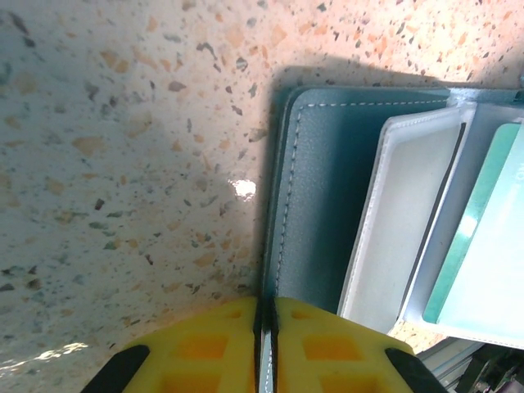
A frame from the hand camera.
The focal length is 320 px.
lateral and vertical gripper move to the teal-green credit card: Right: 7cm, then up: 3cm
